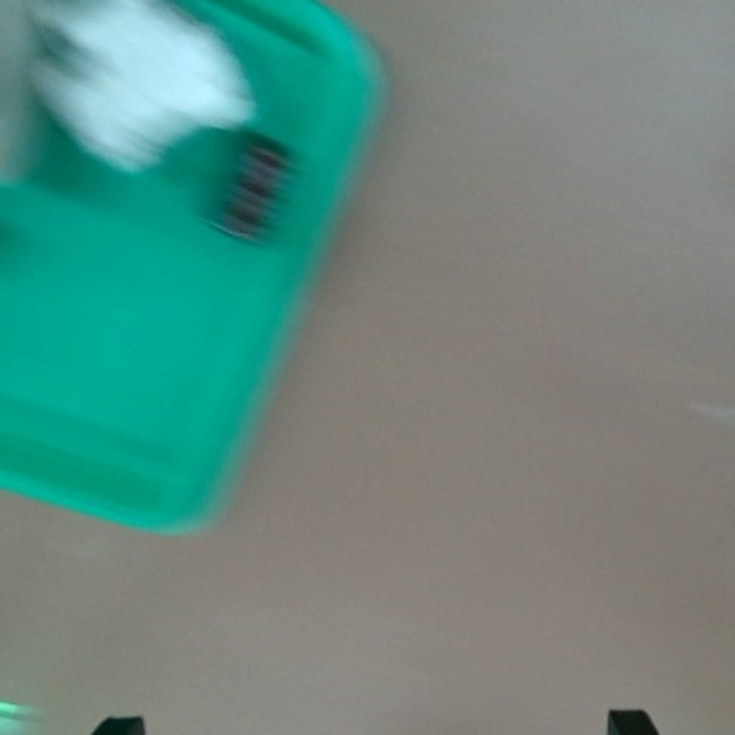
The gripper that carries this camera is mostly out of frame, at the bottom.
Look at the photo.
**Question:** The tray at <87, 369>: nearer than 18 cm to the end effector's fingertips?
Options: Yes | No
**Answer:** No

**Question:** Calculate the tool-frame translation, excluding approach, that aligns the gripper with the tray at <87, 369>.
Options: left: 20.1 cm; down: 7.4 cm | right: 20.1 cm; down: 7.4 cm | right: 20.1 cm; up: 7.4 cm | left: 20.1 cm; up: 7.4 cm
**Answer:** left: 20.1 cm; up: 7.4 cm

